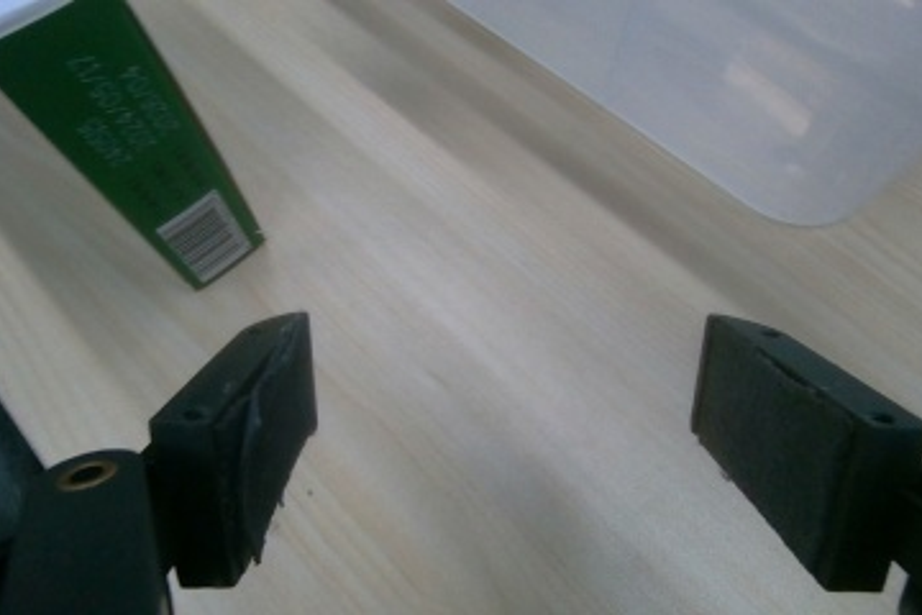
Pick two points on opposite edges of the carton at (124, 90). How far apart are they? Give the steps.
Actual span: about 2.7 cm
Endpoints: (62, 150), (158, 58)
Span in the image = sqrt((158 - 62)^2 + (150 - 58)^2) = 133 px
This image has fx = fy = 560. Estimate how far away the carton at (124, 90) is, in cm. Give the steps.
Distance = focal length * actual span / span in the image = 560 * 2.7 / 133 = 11.4 cm
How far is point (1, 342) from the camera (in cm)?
16.9
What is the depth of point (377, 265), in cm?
18.1
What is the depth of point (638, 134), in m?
0.204
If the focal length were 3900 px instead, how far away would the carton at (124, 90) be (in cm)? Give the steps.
Distance = focal length * actual span / span in the image = 3900 * 2.7 / 133 = 79.2 cm
